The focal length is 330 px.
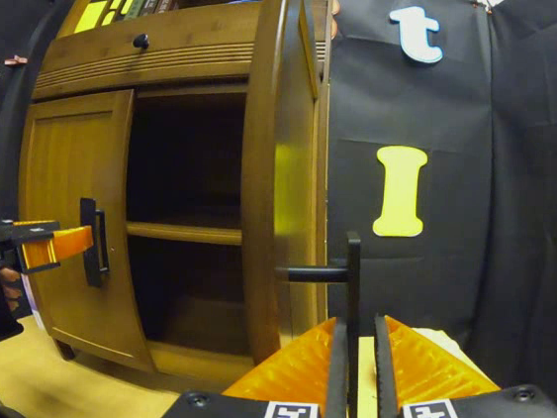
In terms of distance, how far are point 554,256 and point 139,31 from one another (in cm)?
114.7

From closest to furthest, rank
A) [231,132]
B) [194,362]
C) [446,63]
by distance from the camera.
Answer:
1. [194,362]
2. [231,132]
3. [446,63]

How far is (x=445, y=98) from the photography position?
92.8 centimetres

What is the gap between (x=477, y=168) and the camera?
93.6cm

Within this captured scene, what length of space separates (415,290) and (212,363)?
0.776m

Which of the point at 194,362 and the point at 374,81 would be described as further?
the point at 374,81

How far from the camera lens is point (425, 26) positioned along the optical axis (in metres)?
0.905

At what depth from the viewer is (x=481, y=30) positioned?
0.897 metres

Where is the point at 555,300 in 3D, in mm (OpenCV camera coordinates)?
(744, 334, 608)

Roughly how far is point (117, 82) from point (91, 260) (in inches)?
12.02

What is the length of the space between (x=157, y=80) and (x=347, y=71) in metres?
0.743

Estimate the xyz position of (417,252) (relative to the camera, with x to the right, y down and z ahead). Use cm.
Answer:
(46.1, 17.6, 99.5)

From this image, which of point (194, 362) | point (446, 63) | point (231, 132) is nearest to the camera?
point (194, 362)

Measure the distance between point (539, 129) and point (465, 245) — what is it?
525 mm

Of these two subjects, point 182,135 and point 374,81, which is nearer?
point 182,135

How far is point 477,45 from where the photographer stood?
2.956ft

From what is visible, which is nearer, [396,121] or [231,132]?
[231,132]

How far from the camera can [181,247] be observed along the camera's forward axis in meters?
0.791

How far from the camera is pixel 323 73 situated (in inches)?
15.21

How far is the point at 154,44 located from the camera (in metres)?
0.422

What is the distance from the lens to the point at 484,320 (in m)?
0.935

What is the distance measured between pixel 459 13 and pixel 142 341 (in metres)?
1.562

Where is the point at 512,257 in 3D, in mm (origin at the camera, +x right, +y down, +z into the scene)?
(741, 205, 815)
